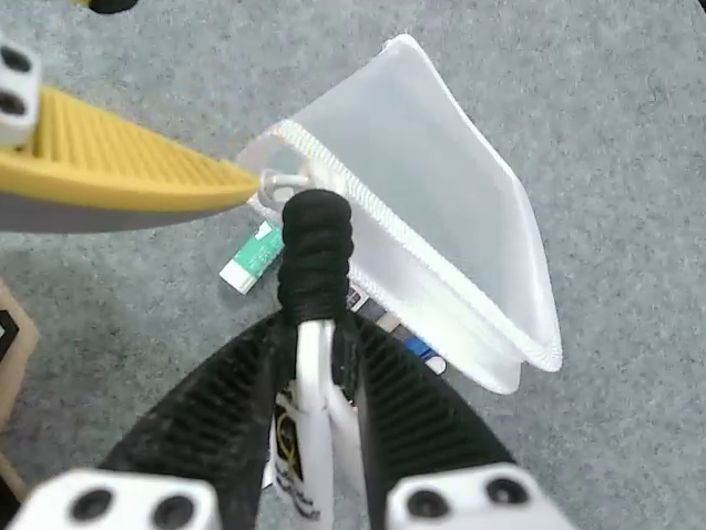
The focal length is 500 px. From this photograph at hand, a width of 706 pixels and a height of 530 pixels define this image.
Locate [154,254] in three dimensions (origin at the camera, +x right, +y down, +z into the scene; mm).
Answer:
(-119, -6, 300)

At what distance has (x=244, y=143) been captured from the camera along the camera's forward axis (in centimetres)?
31.1

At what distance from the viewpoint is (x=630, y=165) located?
1.194 ft

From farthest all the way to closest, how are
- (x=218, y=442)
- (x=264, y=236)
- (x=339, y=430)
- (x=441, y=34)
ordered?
(x=441, y=34), (x=264, y=236), (x=339, y=430), (x=218, y=442)

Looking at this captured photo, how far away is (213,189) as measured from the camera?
0.13 meters

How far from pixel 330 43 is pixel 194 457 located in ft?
0.98

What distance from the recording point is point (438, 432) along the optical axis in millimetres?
92

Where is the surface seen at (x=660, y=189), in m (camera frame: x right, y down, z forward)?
(0.222, -0.055, 0.368)

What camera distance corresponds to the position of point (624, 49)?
14.42 inches

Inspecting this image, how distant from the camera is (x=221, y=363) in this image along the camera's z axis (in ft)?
0.36

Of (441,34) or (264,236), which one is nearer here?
(264,236)

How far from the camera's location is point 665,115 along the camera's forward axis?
0.37 metres

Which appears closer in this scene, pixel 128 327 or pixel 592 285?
pixel 128 327

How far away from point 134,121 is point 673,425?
415mm

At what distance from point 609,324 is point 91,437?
1.117ft

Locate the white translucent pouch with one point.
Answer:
(441, 187)

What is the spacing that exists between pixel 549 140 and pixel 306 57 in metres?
0.17

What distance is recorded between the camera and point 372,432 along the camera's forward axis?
0.09 m
